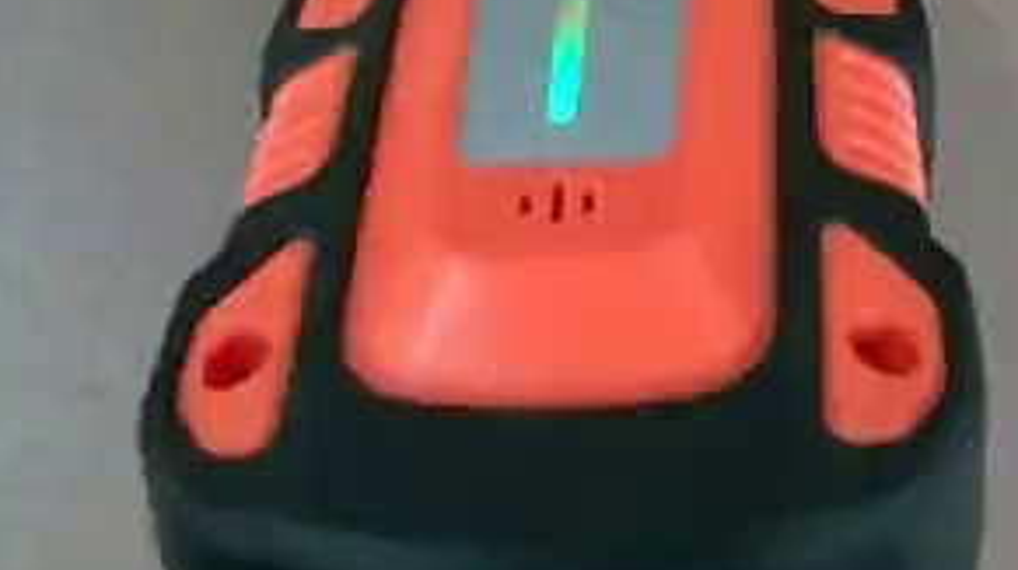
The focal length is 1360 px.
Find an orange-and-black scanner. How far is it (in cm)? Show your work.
Location: (564, 410)
Opposite edges: (169, 337), (974, 337)
Span in the image = 974 - 169 = 805 px
Actual span ≈ 6.5 cm
Depth = focal length × actual span / span in the image = 1360 × 6.5 / 805 = 11.0 cm
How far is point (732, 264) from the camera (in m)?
0.110
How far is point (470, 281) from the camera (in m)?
0.107
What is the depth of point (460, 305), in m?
0.105
